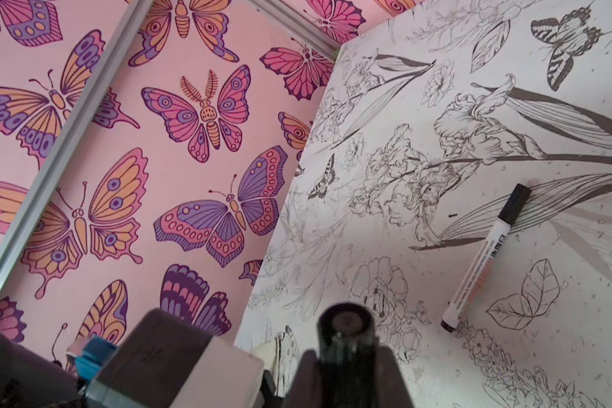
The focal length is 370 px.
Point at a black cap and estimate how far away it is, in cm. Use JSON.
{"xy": [511, 211], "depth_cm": 32.5}
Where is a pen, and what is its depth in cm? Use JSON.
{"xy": [474, 278], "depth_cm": 32.8}
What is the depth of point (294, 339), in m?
0.54
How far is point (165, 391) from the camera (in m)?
0.11
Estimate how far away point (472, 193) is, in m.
0.38
